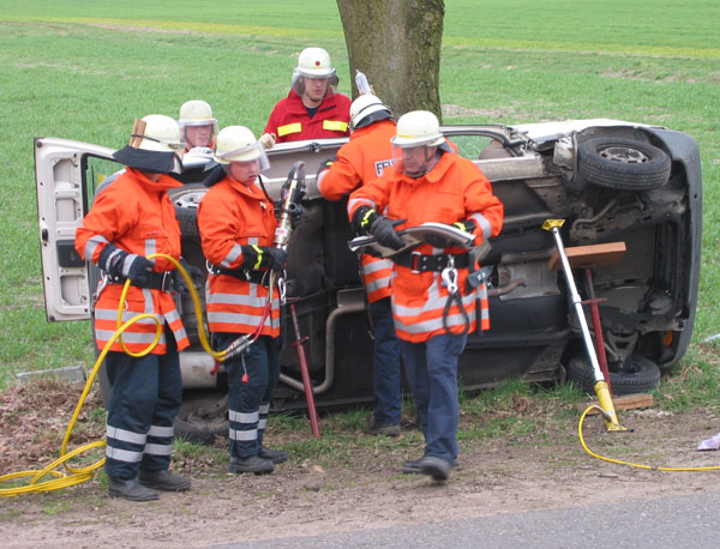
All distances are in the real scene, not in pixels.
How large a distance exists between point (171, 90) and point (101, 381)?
119 feet

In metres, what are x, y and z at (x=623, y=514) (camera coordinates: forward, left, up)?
(8.37, -1.15, -1.05)

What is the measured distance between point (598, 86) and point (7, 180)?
19.8 metres

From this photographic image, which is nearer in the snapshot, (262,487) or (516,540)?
(516,540)

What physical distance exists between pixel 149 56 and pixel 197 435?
52664 millimetres

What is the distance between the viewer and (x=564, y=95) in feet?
139

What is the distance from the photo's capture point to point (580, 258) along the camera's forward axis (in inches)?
460

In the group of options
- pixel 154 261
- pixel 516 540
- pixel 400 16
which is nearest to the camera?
pixel 516 540

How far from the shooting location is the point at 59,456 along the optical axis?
11082 millimetres

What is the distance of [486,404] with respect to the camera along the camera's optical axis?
1236cm

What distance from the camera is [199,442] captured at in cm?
1141

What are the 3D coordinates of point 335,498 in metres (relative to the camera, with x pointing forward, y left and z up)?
(9.46, 0.12, -1.11)

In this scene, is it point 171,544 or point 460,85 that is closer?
point 171,544

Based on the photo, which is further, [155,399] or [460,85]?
[460,85]

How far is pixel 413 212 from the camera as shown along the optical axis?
9886mm

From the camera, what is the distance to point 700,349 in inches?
565

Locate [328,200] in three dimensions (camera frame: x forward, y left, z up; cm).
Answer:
(1145, 19, 44)

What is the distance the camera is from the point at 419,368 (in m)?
10.3

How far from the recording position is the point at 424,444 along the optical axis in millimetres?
11282

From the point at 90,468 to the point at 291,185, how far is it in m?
1.92

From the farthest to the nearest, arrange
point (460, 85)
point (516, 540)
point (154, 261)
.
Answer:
point (460, 85) > point (154, 261) > point (516, 540)

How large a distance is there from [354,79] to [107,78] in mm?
39095

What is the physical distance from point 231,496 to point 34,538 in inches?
58.2
